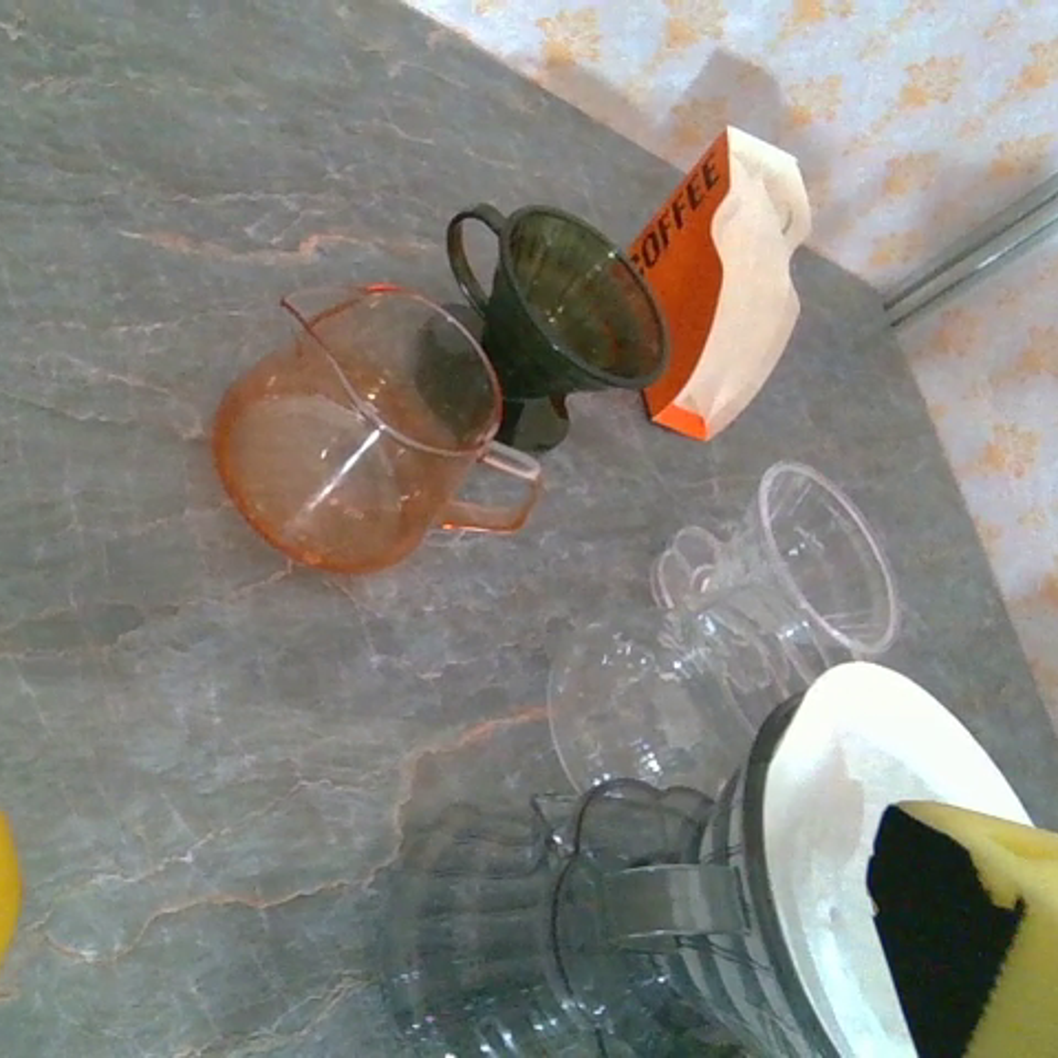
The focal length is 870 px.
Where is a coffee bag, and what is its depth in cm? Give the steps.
Pixel: (728, 276)
Endpoints: (650, 413), (781, 150)
Apparent size = sqrt((781 - 650)**2 + (413 - 150)**2) = 294 px
Actual size ~ 17.2 cm
Distance from the camera = focal length * actual size / apparent size = 870 * 17.2 / 294 = 50.9 cm
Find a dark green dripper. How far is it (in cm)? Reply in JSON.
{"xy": [563, 298], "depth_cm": 45.6}
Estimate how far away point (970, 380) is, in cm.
85.8
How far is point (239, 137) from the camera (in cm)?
45.4
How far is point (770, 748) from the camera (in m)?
0.197
